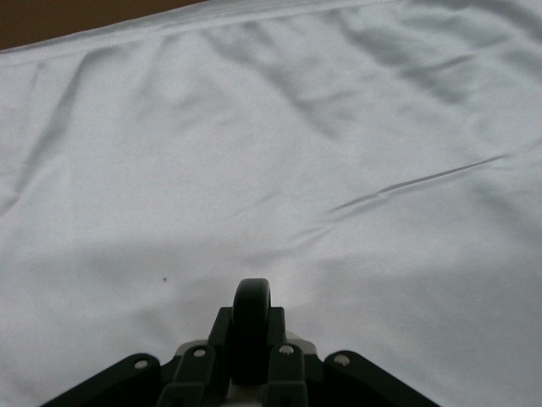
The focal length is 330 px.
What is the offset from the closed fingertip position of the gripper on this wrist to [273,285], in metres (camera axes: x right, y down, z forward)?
(0.011, 0.001, 0.083)

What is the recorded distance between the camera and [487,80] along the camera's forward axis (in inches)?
9.48

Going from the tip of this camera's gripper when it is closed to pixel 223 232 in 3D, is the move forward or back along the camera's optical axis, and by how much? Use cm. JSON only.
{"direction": "forward", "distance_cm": 8.6}

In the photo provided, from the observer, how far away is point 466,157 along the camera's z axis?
0.241 metres

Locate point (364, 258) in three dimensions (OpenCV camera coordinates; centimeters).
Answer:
(6.8, 4.0, 24.3)

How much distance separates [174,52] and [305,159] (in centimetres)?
13.3

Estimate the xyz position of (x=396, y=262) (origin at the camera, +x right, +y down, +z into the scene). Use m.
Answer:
(0.092, 0.043, 0.242)

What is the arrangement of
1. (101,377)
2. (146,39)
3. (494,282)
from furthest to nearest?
1. (146,39)
2. (494,282)
3. (101,377)

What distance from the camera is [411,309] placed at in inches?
9.48

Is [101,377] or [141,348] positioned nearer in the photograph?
[101,377]

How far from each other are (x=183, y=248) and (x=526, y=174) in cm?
26.1

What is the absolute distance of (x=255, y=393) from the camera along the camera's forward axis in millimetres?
121

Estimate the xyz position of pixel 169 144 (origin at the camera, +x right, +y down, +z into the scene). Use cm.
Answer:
(-8.0, -4.7, 25.4)

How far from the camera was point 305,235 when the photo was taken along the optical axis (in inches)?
9.69

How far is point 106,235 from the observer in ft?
0.839

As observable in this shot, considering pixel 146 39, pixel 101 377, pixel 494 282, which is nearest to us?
pixel 101 377

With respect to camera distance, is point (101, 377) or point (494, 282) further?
point (494, 282)

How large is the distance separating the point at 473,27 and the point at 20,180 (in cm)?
37.2

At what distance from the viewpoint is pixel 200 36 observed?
0.836 feet

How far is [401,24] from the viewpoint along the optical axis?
0.805 feet

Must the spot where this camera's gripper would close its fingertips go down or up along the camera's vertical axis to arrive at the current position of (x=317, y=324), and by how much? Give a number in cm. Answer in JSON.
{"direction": "down", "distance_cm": 2.9}

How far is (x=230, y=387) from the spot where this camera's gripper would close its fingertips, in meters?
0.041

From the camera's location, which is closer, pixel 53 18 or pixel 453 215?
pixel 453 215

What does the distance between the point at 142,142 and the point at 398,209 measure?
203 mm

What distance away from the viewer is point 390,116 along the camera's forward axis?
0.244 m

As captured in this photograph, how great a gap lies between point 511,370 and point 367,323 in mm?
108

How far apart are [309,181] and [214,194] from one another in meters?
0.073
